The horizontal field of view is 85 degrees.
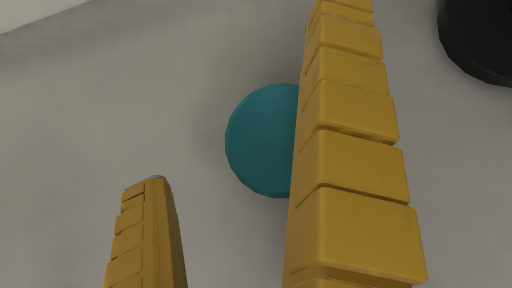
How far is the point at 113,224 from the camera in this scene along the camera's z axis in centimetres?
24.9

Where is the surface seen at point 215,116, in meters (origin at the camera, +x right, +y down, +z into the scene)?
(-0.034, -0.023, 0.237)

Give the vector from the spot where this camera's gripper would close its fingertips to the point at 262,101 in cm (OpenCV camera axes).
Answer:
(-0.7, -2.9, -0.3)

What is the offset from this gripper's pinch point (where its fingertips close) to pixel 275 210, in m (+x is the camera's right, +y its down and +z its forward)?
(0.005, 0.044, 0.077)

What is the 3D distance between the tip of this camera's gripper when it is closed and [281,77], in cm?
10.7

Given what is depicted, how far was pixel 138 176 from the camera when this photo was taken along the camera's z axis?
0.25 m

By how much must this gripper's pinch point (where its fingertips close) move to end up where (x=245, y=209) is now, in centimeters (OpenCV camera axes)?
(-1.9, 4.4, 8.3)

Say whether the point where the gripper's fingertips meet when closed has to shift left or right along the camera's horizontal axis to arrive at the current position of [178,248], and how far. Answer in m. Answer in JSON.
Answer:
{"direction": "left", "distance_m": 0.041}

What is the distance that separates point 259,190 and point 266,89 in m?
0.05

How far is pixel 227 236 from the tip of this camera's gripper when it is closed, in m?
0.11

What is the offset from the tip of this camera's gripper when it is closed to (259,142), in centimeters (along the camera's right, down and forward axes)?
(-0.9, -0.9, -0.5)

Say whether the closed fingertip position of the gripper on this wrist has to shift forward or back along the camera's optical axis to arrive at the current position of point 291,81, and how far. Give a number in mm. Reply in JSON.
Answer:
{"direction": "forward", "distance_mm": 85}

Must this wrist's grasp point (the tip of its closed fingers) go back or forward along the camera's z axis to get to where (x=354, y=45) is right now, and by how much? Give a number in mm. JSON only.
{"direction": "back", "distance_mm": 71}

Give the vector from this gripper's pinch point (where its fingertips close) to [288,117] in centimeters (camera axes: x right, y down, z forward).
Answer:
(0.5, -2.1, -0.7)

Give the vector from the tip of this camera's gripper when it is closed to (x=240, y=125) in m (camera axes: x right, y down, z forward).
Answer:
(-0.018, -0.017, -0.002)

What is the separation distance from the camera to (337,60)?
0.214 feet

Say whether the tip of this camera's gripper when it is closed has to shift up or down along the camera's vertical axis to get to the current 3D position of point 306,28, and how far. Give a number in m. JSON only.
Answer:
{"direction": "up", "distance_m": 0.048}

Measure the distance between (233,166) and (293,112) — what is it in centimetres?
3.9

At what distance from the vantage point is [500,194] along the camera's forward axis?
7.32 inches

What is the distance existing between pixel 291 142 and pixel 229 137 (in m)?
0.03
